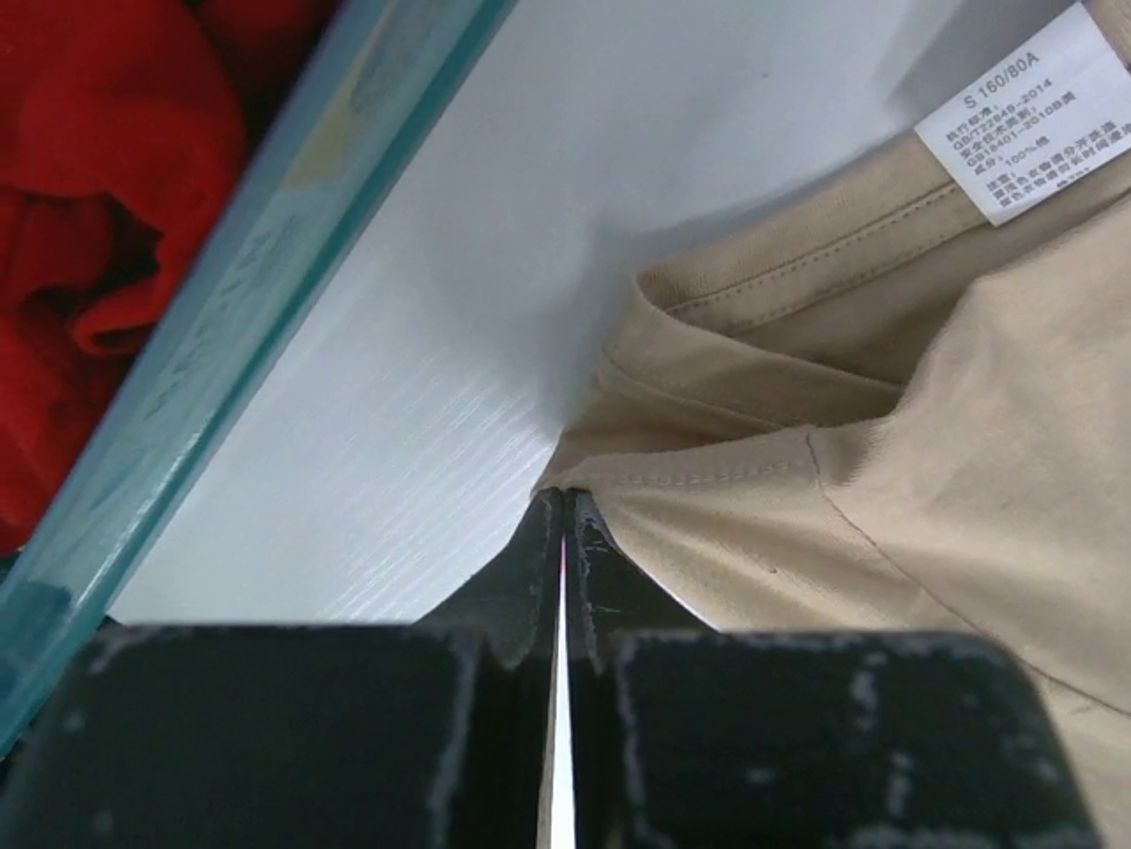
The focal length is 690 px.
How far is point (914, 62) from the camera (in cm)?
14.4
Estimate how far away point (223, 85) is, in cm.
9.4
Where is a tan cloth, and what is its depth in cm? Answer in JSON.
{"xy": [854, 420], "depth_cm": 16.6}
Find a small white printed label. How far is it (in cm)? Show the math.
Position in the image: (1043, 119)
Edge pixels: (997, 66), (1081, 175)
Size in the image = √((1081 − 997)² + (175 − 66)²) = 138 px
Physical size ≈ 2.8 cm
Depth = focal length × physical size / size in the image = 690 × 2.8 / 138 = 14.0 cm
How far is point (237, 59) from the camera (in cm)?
9.7
